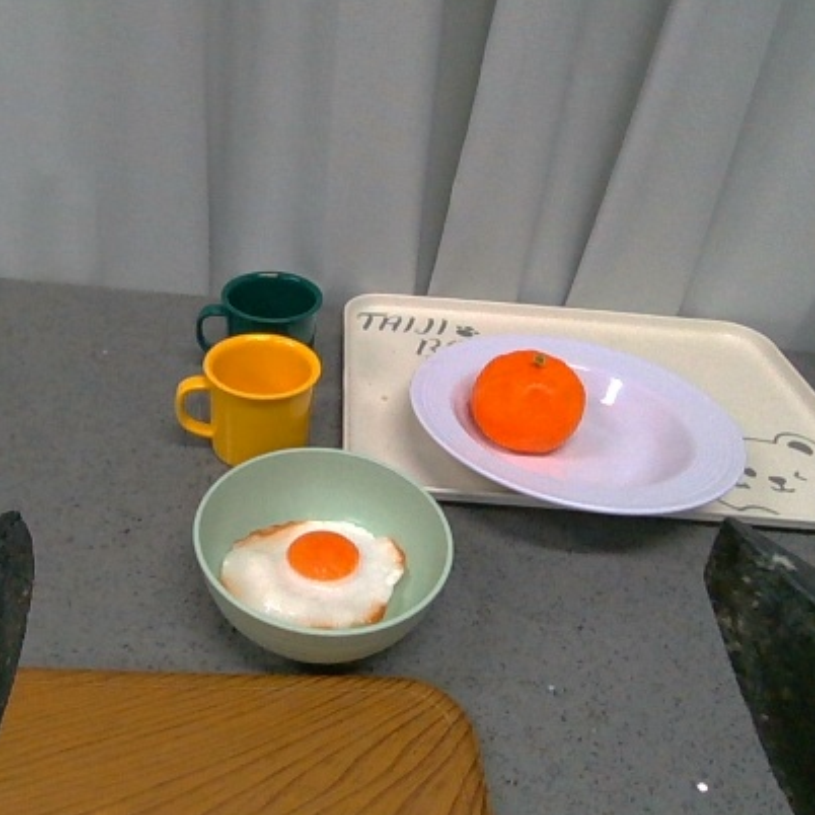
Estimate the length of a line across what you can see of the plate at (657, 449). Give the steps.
Actual size ≈ 22.7 cm
Edges: (414, 374), (739, 474)
Apparent size = √((739 - 414)² + (474 - 374)²) = 340 px
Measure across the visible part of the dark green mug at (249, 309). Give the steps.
Actual size ≈ 9.2 cm
Edges: (200, 312), (321, 305)
Apparent size = √((321 - 200)² + (312 - 305)²) = 121 px
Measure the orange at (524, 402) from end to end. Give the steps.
Actual size ≈ 7.5 cm
Edges: (471, 402), (584, 402)
Apparent size = 584 - 471 = 113 px
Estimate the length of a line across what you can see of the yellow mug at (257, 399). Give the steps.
Actual size ≈ 8.6 cm
Edges: (179, 385), (309, 409)
Apparent size = √((309 - 179)² + (409 - 385)²) = 132 px
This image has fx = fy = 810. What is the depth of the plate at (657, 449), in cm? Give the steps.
Depth = focal length × actual size / apparent size = 810 × 22.7 / 340 = 54.1 cm
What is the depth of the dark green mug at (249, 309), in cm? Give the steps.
Depth = focal length × actual size / apparent size = 810 × 9.2 / 121 = 61.6 cm
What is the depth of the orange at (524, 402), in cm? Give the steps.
Depth = focal length × actual size / apparent size = 810 × 7.5 / 113 = 53.8 cm
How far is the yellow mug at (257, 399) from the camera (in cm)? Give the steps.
Depth = focal length × actual size / apparent size = 810 × 8.6 / 132 = 52.8 cm
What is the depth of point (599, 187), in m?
0.69
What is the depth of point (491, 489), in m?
0.54
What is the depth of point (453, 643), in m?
0.44
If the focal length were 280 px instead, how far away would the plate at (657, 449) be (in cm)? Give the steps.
Depth = focal length × actual size / apparent size = 280 × 22.7 / 340 = 18.7 cm
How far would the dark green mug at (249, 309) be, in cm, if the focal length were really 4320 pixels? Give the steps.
Depth = focal length × actual size / apparent size = 4320 × 9.2 / 121 = 328.5 cm
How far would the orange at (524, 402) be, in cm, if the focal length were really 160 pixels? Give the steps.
Depth = focal length × actual size / apparent size = 160 × 7.5 / 113 = 10.6 cm
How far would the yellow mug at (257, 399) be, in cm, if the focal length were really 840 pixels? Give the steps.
Depth = focal length × actual size / apparent size = 840 × 8.6 / 132 = 54.7 cm
